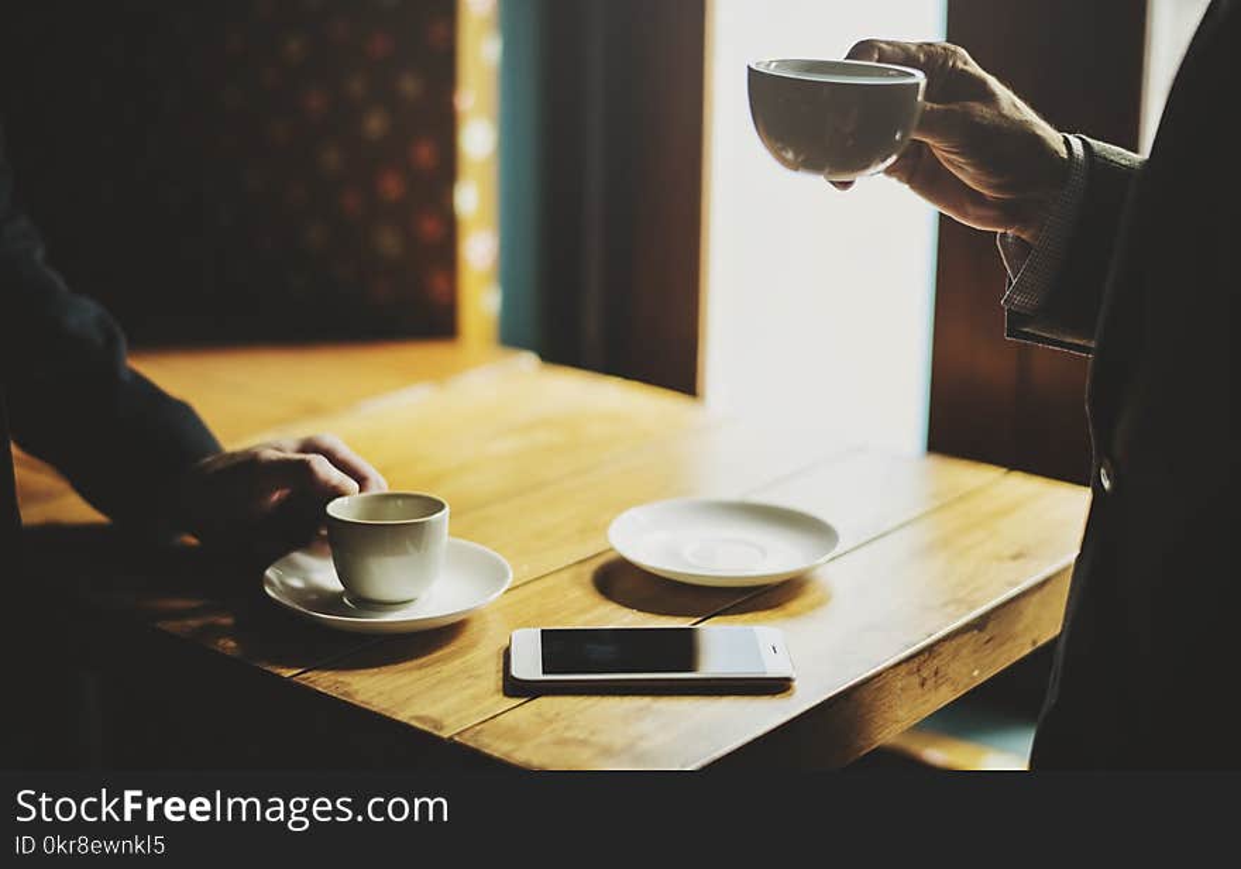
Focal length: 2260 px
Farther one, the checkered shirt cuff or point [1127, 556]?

The checkered shirt cuff.

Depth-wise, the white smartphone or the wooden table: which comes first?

The white smartphone.

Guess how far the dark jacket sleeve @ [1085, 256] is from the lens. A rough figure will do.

1.3 meters.

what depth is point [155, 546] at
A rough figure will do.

1.4 meters.

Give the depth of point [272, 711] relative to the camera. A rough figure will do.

1.2 meters.

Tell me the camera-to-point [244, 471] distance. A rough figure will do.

1.3 meters.

